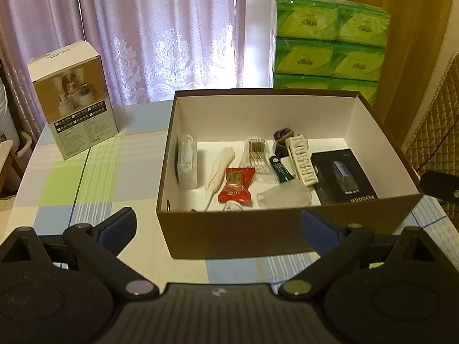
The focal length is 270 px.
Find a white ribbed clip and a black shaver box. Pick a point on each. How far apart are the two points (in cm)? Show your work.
White ribbed clip: pixel (302, 160), depth ≈ 42.5 cm
Black shaver box: pixel (344, 176), depth ≈ 39.3 cm
Offset in the image plane ≈ 6.7 cm
Depth offset = 42.5 - 39.3 = 3.2 cm
Total distance = √(offset in the image plane² + depth offset²) = √(6.7² + 3.2²) = 7.4 cm
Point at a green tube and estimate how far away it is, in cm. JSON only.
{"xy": [281, 169], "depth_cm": 44.5}
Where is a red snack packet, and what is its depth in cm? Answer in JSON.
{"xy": [237, 184], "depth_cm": 41.4}
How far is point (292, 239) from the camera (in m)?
0.316
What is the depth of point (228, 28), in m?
1.325
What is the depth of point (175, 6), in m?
1.218
